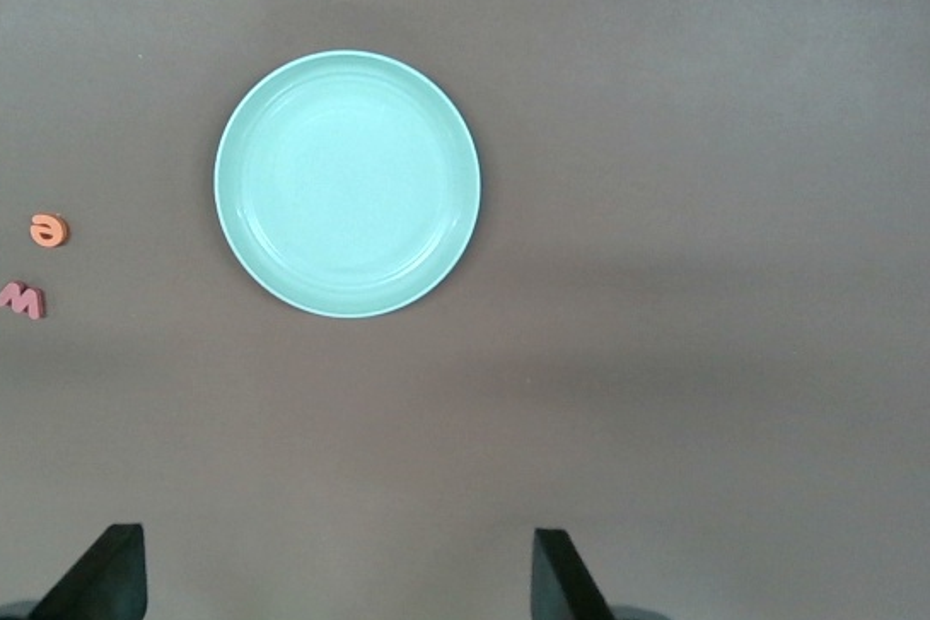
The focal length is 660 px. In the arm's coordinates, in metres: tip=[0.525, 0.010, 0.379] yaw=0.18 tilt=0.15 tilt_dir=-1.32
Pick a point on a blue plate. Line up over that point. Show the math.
Blue plate: pixel (347, 173)
Spot straight below the gripper: (364, 252)
Gap right in the picture ≈ -0.011 m
Gap up in the picture ≈ 0.063 m
Picture right, in the arm's axes = (cos(yaw), sin(yaw)) = (cos(0.18), sin(0.18)) = (0.984, 0.179)
Picture up, in the arm's axes = (-sin(yaw), cos(yaw)) = (-0.179, 0.984)
Move = gap right * picture right + gap up * picture up = -0.011 * (0.984, 0.179) + 0.063 * (-0.179, 0.984) = (-0.022, 0.060) m
Goal = tip + move = (0.525, 0.010) + (-0.022, 0.060) = (0.503, 0.070) m
Distance to move = sqrt((-0.022)^2 + 0.060^2) = 0.064 m
Already lined up (within 0.02 m)? 0.064 >= 0.02, so no
